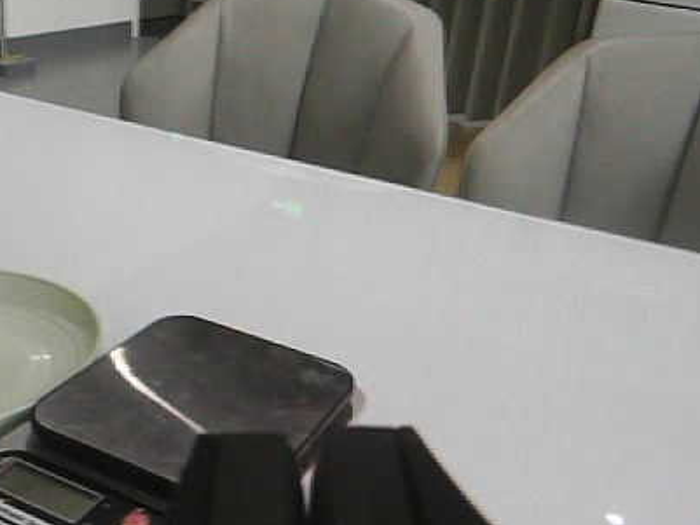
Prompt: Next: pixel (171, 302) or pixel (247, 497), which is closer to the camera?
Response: Pixel (247, 497).

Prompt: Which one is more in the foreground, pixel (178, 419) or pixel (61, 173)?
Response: Pixel (178, 419).

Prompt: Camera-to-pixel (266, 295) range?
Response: Roughly 66.3 centimeters.

